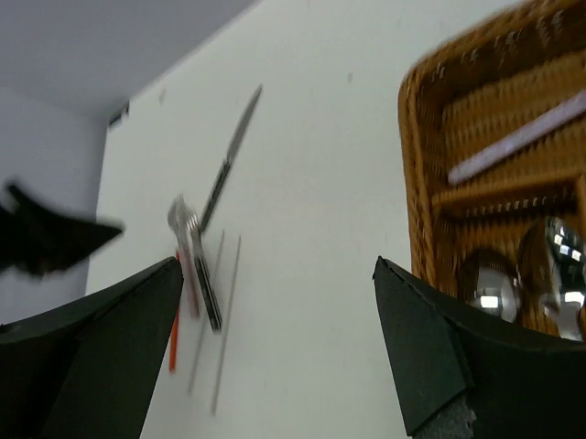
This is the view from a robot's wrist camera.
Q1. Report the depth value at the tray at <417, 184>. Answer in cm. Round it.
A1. It's roughly 27 centimeters from the lens.

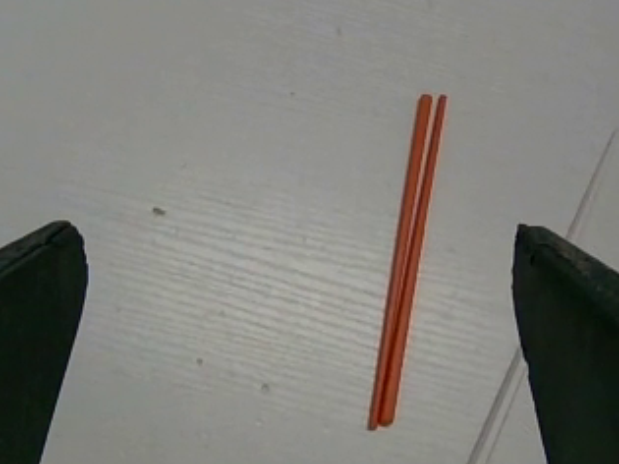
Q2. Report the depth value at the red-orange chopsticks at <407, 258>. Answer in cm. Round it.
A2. It's roughly 42 centimeters from the lens.

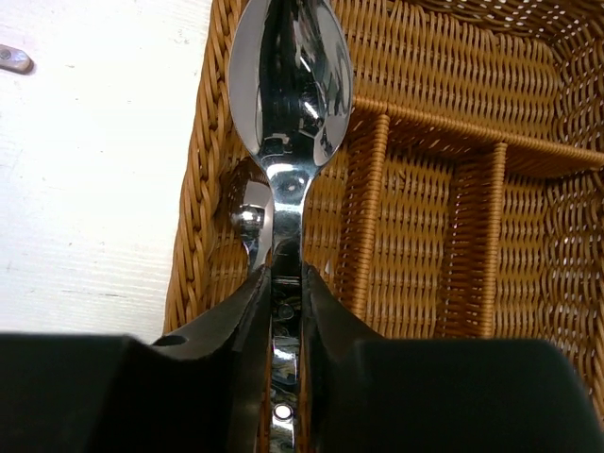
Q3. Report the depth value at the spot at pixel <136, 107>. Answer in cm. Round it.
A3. It's roughly 24 centimeters from the lens.

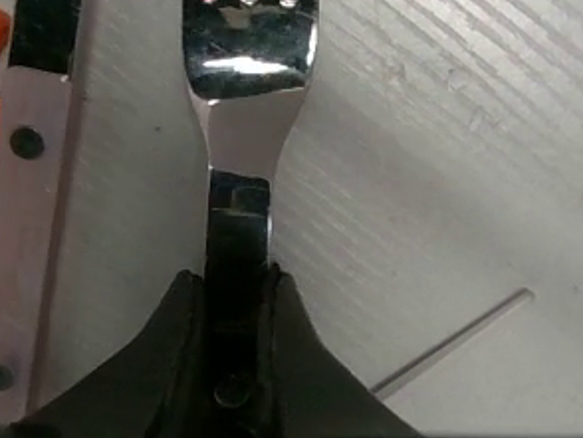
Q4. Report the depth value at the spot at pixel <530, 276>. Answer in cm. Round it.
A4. It's roughly 15 centimeters from the lens.

